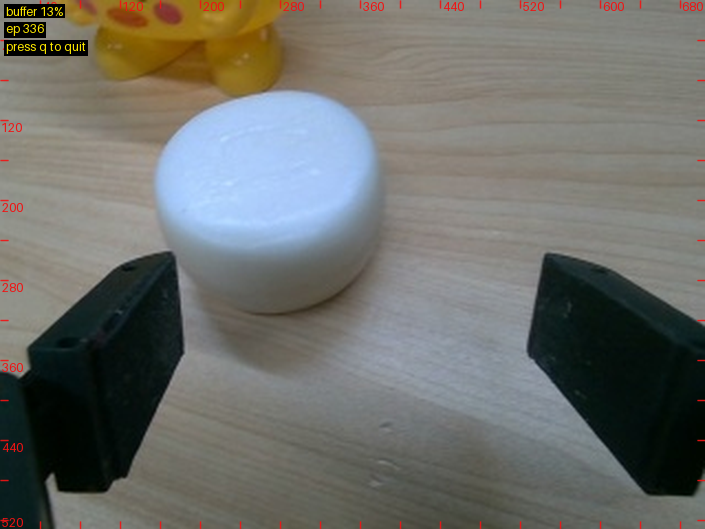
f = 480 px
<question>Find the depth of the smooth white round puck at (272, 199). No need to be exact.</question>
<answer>5 inches</answer>
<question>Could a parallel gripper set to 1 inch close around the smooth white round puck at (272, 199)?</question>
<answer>No</answer>
